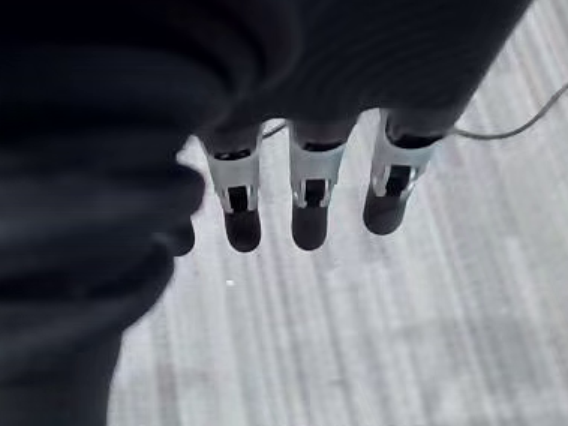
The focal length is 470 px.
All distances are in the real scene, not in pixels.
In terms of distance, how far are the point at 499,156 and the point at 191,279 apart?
1.594ft

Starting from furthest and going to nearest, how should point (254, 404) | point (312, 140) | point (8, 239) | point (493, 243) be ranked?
point (493, 243) → point (254, 404) → point (312, 140) → point (8, 239)

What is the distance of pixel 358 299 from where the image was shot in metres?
0.644

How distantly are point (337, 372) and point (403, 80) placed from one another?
1.809ft

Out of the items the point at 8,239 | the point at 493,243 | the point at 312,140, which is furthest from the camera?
the point at 493,243

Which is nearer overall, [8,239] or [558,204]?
[8,239]

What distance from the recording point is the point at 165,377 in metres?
0.603

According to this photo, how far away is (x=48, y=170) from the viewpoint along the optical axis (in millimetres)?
48

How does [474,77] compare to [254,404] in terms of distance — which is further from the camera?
[254,404]

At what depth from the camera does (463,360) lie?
62.0 centimetres

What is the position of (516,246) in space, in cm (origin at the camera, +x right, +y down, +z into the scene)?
(31.6, 5.0, 68.3)

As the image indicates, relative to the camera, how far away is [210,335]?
628 millimetres

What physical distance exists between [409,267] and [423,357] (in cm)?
12.3

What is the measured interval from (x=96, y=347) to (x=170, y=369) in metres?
0.600

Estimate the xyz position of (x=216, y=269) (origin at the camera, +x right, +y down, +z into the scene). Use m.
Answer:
(-0.097, 0.081, 0.669)

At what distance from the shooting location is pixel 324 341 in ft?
2.031

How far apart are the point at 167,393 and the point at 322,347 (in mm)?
218

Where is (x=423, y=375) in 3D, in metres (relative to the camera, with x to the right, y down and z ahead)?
(0.180, 0.211, 0.610)

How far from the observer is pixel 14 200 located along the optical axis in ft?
0.151

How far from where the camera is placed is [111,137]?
2.06 inches

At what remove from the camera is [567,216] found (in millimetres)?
704

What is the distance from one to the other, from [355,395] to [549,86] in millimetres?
563
